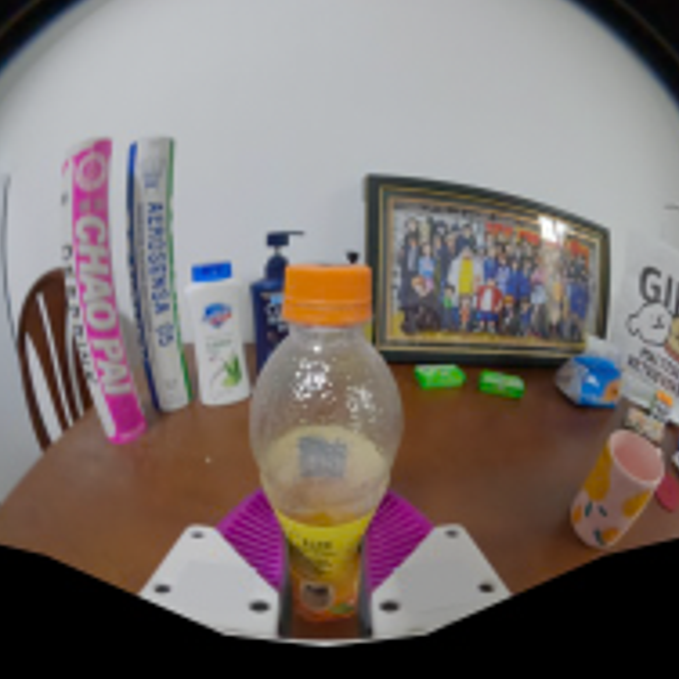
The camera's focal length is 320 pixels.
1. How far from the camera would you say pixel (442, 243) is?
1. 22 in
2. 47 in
1.
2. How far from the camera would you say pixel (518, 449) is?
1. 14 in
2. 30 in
1.
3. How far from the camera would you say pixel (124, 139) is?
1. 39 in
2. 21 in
2.
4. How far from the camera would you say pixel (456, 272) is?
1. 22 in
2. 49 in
1.
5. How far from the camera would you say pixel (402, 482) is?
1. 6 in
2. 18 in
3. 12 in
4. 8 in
3.
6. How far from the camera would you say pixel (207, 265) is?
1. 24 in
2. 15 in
2.
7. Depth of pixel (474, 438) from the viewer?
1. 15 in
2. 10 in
1.
